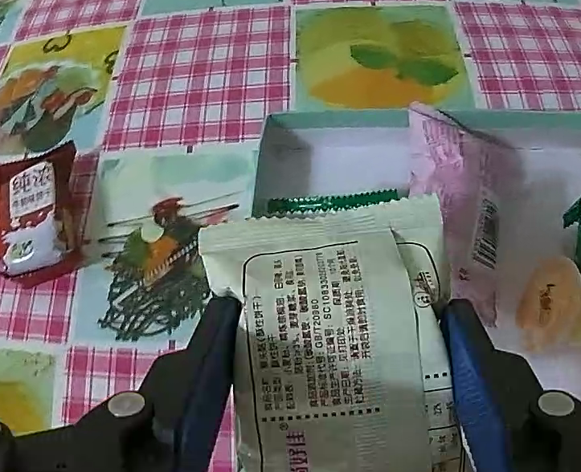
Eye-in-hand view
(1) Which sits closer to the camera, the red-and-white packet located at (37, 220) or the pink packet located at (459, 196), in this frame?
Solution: The pink packet
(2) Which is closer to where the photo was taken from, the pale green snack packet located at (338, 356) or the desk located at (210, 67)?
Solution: The pale green snack packet
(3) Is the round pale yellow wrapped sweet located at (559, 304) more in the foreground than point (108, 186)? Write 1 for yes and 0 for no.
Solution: 1
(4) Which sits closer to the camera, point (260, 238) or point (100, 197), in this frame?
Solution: Point (260, 238)
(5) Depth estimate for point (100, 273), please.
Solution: 26.2 centimeters
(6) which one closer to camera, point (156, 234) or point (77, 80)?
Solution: Point (156, 234)
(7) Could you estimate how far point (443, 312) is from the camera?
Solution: 11.0 centimeters
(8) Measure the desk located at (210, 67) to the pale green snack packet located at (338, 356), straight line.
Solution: 26.1 centimeters
